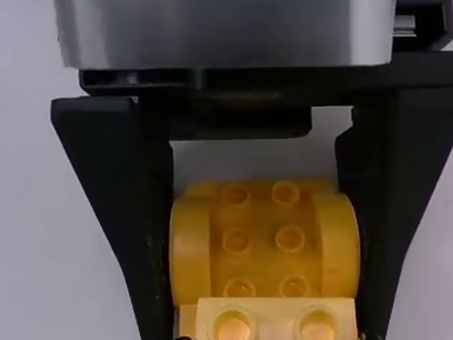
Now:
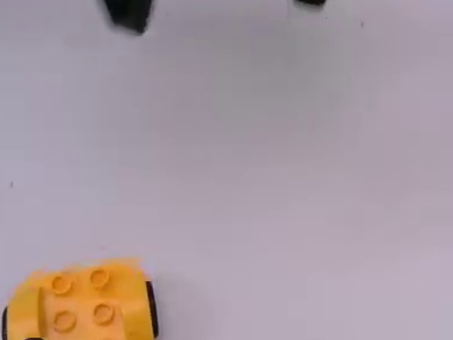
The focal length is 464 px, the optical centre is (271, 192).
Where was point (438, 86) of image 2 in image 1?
out of view
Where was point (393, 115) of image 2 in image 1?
out of view
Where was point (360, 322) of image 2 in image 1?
out of view
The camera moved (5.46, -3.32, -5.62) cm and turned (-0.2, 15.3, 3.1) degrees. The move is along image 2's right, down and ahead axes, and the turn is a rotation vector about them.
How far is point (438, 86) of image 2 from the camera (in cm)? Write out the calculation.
In image 1: out of view, so can't triangulate
Depth ≈ 36.7 cm
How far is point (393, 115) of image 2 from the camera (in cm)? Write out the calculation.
In image 1: out of view, so can't triangulate
Depth ≈ 33.7 cm
